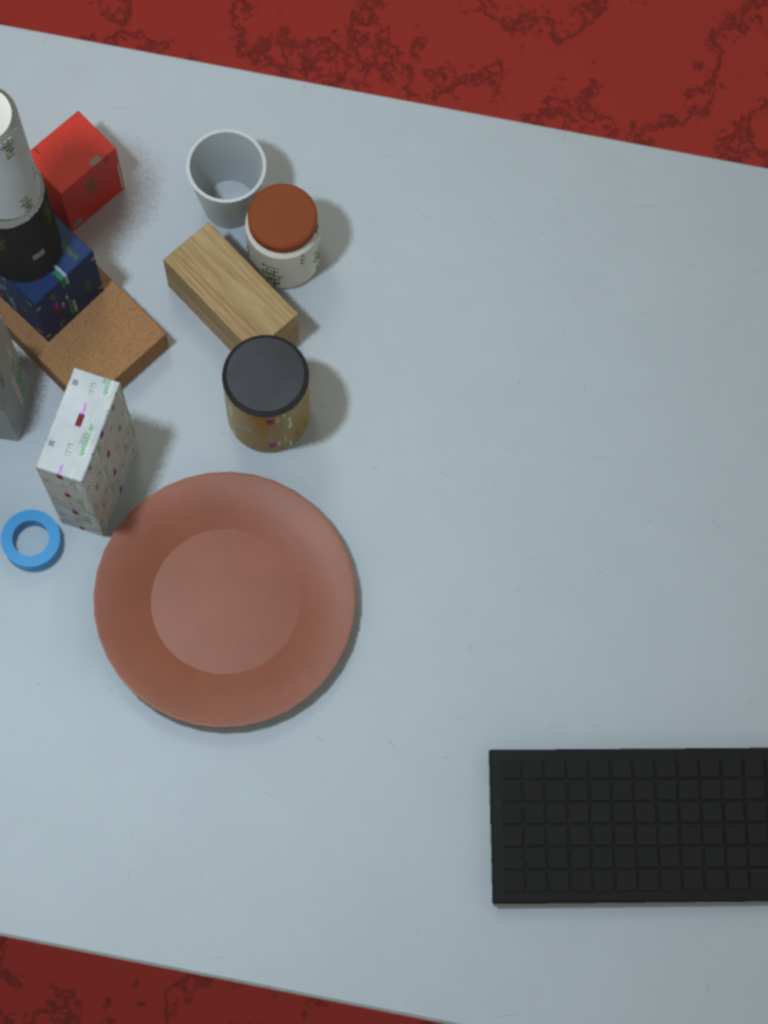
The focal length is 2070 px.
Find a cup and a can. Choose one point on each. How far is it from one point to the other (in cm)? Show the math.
Cup: pixel (226, 175), depth ≈ 190.7 cm
Can: pixel (266, 393), depth ≈ 175.0 cm
Offset in the image plane ≈ 21.5 cm
Depth offset = 190.7 - 175.0 = 15.7 cm
Total distance = √(offset in the image plane² + depth offset²) = √(21.5² + 15.7²) = 26.6 cm
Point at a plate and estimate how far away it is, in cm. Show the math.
Position in the image: (224, 599)
Opposite edges: (94, 599), (355, 599)
Size in the image = 355 - 94 = 261 px
Actual size ≈ 22.7 cm
Depth = focal length · actual size / size in the image = 2070 · 22.7 / 261 = 180.0 cm
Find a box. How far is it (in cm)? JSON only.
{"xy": [78, 170], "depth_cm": 182.5}
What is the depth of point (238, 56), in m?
2.764
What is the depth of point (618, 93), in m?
2.766
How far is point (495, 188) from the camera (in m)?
1.925
